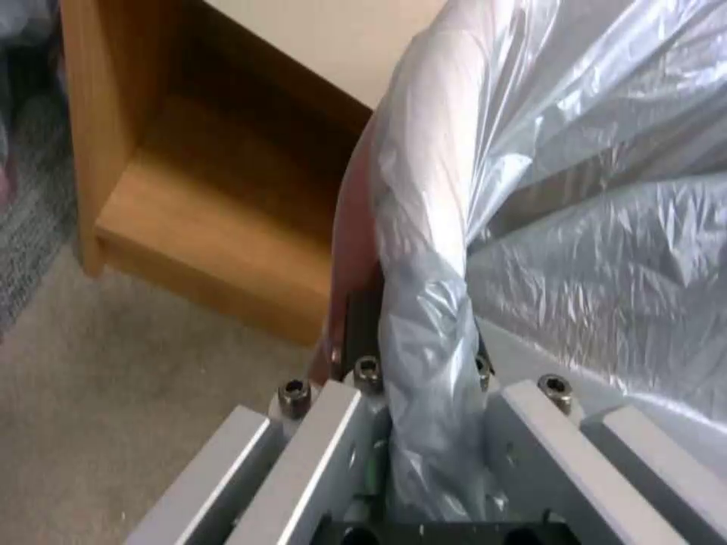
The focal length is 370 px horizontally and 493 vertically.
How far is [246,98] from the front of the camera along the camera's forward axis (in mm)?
535

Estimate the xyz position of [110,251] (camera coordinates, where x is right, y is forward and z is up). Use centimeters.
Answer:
(-26.7, 39.0, 1.7)

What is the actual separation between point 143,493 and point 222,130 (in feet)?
1.076

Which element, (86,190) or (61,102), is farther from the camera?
(61,102)

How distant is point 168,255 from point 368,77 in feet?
0.846

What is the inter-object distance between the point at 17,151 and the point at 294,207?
1.024 ft

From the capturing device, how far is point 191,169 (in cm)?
43.7

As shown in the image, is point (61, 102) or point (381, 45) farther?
point (61, 102)

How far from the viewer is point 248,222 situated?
1.454ft

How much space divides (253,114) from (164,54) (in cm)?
13.3

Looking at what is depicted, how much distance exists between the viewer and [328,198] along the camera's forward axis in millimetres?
527

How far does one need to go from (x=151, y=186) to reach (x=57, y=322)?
0.135 metres

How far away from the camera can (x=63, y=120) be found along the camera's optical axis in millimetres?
462

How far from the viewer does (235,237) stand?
1.398 feet

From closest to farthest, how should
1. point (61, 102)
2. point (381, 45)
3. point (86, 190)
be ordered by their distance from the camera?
point (381, 45), point (86, 190), point (61, 102)

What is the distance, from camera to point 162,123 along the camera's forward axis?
444 millimetres

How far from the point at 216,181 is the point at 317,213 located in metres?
0.131

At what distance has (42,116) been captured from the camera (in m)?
0.450

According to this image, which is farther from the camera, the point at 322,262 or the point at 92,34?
the point at 322,262

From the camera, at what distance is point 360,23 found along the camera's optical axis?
0.222 meters

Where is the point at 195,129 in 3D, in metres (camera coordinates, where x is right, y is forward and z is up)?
(-0.212, 0.464, 0.135)

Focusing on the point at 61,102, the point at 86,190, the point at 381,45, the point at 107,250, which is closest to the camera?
the point at 381,45

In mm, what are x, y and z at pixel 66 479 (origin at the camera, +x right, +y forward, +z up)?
(-259, 321, -135)
